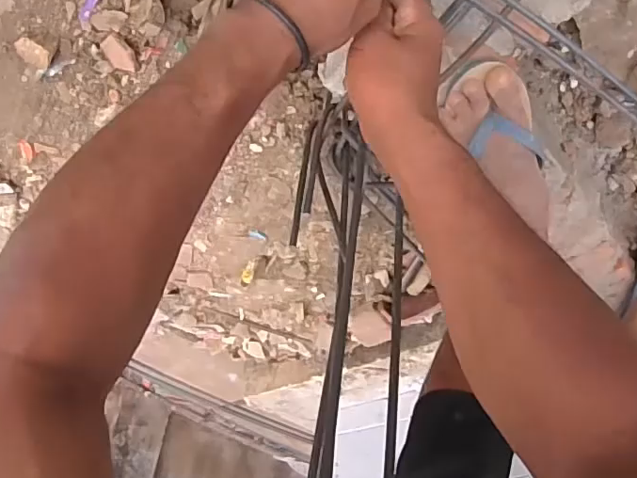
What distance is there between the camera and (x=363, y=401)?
1.506 m

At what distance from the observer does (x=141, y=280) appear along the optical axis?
0.288m

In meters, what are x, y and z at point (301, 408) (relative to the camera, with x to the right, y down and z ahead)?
(-0.049, 0.489, 1.616)

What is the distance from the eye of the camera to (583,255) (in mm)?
843

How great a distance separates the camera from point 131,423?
216.7 centimetres

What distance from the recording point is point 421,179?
1.185 ft

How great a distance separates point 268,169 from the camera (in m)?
0.981

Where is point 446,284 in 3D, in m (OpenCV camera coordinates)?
(0.080, 0.029, 0.355)

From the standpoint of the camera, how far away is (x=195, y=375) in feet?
6.519

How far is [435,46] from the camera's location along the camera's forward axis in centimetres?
38.6

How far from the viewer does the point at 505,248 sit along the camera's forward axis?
1.066 ft

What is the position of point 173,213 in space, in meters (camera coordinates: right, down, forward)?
(-0.077, -0.013, 0.299)
